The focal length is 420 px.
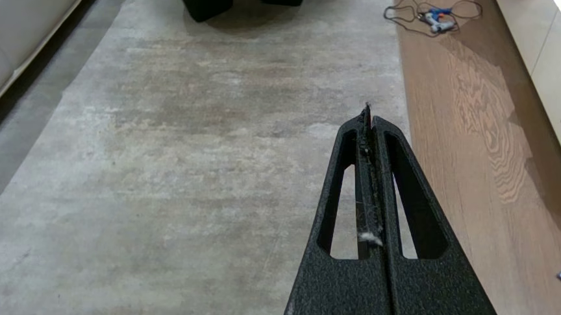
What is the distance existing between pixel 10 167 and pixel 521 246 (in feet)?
5.74

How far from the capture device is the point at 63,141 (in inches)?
66.21

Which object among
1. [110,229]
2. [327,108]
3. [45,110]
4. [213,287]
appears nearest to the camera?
[213,287]

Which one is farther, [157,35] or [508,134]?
[157,35]

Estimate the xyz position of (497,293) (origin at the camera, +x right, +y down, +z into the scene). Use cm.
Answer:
(59.7, 37.7, 109.4)

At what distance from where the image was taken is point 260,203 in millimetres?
1392

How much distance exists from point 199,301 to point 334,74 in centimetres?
103.6

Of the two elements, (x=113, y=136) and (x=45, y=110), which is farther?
(x=45, y=110)

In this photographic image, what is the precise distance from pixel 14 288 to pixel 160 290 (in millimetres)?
429

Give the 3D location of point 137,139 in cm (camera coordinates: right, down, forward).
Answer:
(-52.4, -6.8, 164.8)

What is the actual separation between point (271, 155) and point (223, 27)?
876 millimetres

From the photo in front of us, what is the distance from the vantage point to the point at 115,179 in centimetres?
153.3

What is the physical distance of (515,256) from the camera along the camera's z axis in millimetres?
1152

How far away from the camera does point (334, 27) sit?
1990 millimetres

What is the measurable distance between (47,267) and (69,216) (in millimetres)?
176

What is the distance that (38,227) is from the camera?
1440 mm

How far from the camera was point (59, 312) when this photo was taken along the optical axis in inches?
49.07

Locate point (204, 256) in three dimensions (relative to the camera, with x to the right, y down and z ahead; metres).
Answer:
(-0.222, 0.296, 1.296)

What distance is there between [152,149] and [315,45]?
0.85 meters

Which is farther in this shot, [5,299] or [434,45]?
[434,45]

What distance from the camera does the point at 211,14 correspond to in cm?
212.3

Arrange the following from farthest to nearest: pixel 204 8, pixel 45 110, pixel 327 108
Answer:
pixel 204 8 > pixel 45 110 > pixel 327 108

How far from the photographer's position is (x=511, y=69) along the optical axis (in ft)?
5.48
